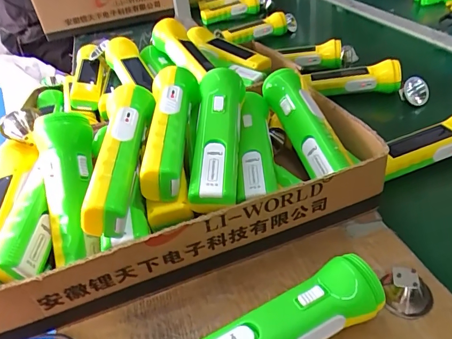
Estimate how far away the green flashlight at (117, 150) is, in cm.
36.1
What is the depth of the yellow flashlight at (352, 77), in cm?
65.5
